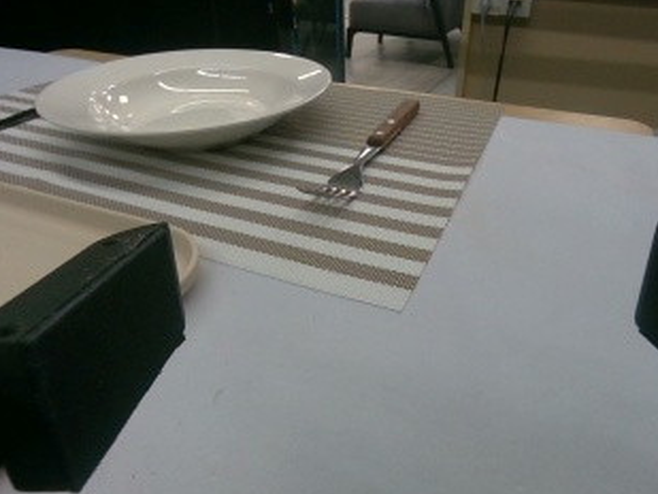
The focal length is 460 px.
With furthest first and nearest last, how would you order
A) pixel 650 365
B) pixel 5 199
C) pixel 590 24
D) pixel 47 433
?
pixel 590 24 > pixel 5 199 > pixel 650 365 > pixel 47 433

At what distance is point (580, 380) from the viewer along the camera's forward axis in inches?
6.41

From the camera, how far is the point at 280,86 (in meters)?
0.407

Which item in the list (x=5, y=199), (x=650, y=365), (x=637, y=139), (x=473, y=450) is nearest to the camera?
(x=473, y=450)

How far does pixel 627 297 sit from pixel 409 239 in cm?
10.7

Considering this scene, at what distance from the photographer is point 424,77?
3.106 m

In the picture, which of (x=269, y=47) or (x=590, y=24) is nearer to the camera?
(x=590, y=24)

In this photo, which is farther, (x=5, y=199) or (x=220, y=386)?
(x=5, y=199)

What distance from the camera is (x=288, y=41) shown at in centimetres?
162.6

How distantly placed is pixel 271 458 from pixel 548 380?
0.335 feet

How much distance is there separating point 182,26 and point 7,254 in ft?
4.353

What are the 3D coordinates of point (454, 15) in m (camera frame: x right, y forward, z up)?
(0.858, 3.069, 1.576)

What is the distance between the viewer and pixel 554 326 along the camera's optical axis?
18.6cm

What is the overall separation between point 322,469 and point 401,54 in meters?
3.851

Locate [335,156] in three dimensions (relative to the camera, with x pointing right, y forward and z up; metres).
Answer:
(0.005, 0.337, 0.065)

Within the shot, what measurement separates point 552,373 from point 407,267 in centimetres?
8.4

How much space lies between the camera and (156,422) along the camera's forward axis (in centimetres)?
16.4

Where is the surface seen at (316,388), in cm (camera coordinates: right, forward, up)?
(-0.4, 17.0, -5.2)

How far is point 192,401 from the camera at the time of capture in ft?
0.560

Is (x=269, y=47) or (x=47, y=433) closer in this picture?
(x=47, y=433)

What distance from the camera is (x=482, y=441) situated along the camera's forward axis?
0.147 m

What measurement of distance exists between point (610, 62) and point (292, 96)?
1339 mm

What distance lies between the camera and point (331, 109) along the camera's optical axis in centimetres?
42.2
